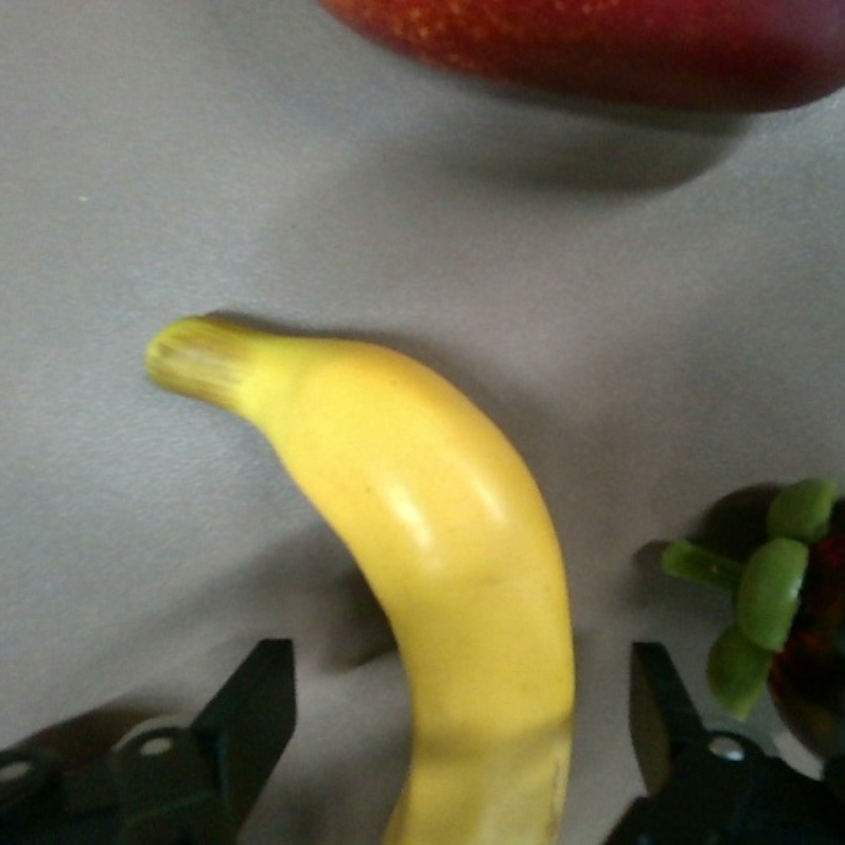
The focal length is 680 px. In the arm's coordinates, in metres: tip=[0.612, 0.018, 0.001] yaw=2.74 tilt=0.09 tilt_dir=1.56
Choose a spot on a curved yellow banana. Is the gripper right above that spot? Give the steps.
Curved yellow banana: at (433, 502)
Going straight down, the gripper lands at: (461, 687)
Gap right in the image ≈ -0.002 m
Gap up in the image ≈ 0.054 m
Image right, in the arm's axes = (cos(yaw), sin(yaw)) = (cos(2.74), sin(2.74)) = (-0.920, 0.391)
Image up, in the arm's axes = (-sin(yaw), cos(yaw)) = (-0.391, -0.920)
Move = gap right · image right + gap up · image up = -0.002 · (-0.920, 0.391) + 0.054 · (-0.391, -0.920) = (-0.019, -0.050) m
Goal = tip + move = (0.612, 0.018) + (-0.019, -0.050) = (0.593, -0.032) m
Length of the move = √((-0.019)² + (-0.050)²) = 0.053 m
Lined up (within 0.02 m)? 0.053 ≥ 0.02, so no
